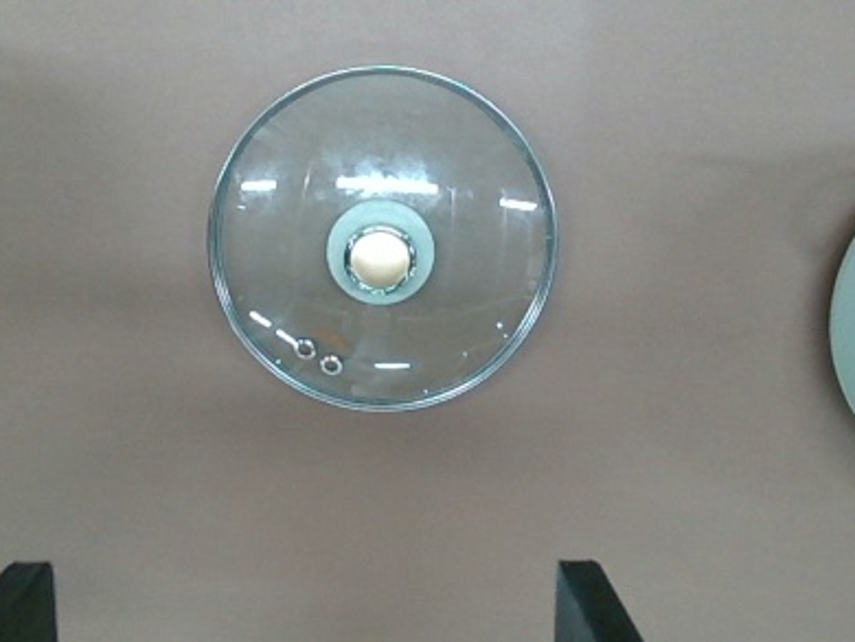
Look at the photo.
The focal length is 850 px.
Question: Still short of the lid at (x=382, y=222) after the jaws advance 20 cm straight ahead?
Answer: Yes

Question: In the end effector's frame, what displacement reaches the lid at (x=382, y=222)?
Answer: Right 2.3 cm, up 5.2 cm, forward 39.4 cm

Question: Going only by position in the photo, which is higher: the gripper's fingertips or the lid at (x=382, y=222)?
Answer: The lid at (x=382, y=222)

